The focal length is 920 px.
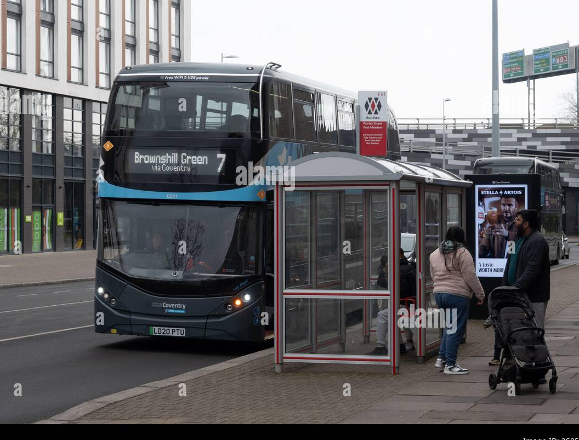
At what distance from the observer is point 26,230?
142 ft

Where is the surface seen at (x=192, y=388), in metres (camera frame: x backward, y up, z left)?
(-9.56, -1.75, 1.01)

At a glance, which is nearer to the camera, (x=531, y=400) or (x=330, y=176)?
(x=531, y=400)

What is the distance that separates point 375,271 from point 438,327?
1.51m

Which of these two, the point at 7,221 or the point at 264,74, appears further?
the point at 7,221

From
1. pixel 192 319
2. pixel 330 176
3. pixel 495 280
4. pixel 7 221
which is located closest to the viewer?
pixel 330 176

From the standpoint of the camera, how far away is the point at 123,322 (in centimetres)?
1305

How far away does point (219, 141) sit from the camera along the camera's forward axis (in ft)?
42.0

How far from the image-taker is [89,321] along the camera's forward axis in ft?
55.6

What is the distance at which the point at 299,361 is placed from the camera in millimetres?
10925

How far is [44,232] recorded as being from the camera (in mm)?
45001

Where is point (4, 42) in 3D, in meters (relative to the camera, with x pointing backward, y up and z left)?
(-41.80, 8.16, 13.11)

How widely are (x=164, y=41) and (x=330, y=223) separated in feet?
145

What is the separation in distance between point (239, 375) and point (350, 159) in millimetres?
2772

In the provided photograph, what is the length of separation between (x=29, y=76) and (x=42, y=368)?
112ft

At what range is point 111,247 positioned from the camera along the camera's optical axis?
1310 cm

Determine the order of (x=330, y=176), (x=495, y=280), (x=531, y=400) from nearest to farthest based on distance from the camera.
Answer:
(x=531, y=400) < (x=330, y=176) < (x=495, y=280)

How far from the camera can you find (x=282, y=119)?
1364 centimetres

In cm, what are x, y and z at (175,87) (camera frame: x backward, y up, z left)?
(-1311, 190, 163)

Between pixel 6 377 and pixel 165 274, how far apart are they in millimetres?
2926

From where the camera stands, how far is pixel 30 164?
43.3 meters

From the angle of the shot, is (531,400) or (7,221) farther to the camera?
(7,221)

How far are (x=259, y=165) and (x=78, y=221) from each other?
36.6 meters
